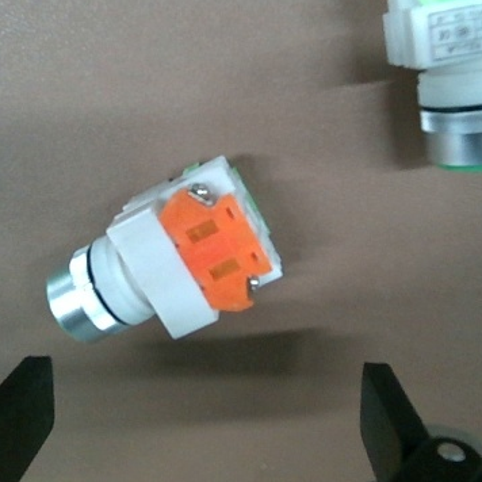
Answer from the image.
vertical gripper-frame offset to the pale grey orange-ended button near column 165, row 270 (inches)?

Up by 1.8 inches.

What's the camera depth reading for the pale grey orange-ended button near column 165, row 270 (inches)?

About 5.5 inches.

